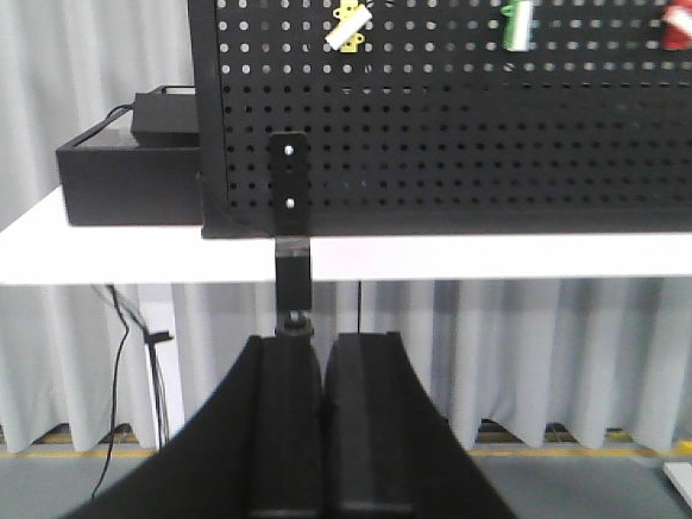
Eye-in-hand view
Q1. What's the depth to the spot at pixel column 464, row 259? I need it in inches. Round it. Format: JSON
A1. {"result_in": 20}

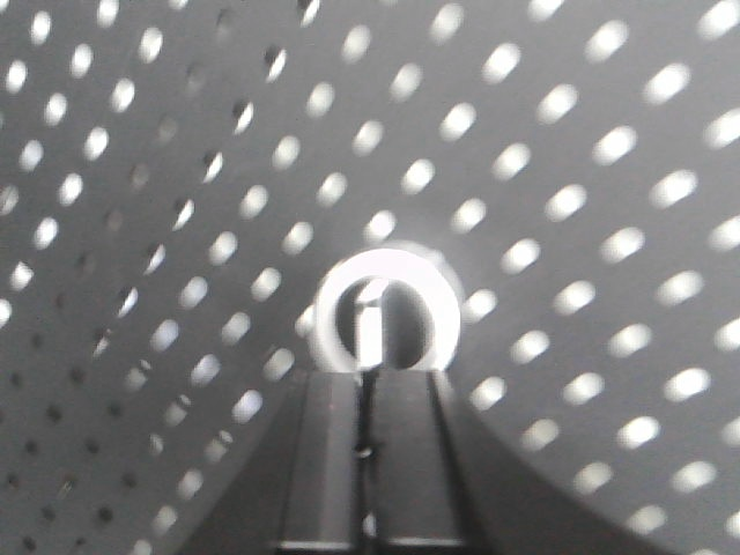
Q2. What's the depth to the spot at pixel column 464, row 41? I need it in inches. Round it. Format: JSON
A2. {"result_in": 6}

